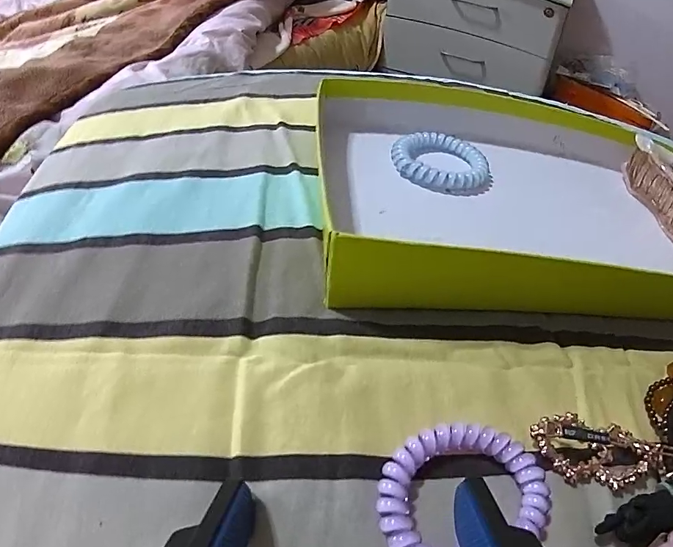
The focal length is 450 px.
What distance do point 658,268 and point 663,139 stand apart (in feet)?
0.918

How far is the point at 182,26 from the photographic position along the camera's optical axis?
0.612 m

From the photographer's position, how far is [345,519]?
0.111 m

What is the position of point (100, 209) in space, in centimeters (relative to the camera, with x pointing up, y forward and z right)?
(3.7, 20.6, -11.8)

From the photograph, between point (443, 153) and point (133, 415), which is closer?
point (133, 415)

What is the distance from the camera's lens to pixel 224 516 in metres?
0.091

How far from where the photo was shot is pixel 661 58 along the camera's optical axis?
100.2 cm

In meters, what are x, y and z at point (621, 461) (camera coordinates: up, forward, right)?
(-0.060, 0.125, 0.100)

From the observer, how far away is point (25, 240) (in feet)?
0.622

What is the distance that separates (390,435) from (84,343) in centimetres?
11.5

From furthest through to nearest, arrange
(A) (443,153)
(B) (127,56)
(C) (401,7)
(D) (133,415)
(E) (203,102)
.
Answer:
(C) (401,7)
(B) (127,56)
(E) (203,102)
(A) (443,153)
(D) (133,415)

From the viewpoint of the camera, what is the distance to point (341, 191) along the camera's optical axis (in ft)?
0.705

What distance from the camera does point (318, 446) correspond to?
0.415ft

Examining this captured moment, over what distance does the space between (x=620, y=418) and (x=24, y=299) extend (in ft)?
0.811

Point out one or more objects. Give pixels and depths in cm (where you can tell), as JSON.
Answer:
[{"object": "gold clip", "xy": [594, 450], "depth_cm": 12.8}, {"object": "purple coil hair tie", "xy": [393, 514]}]

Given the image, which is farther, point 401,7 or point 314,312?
point 401,7

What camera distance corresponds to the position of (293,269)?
17.8cm

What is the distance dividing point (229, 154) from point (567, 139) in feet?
0.710
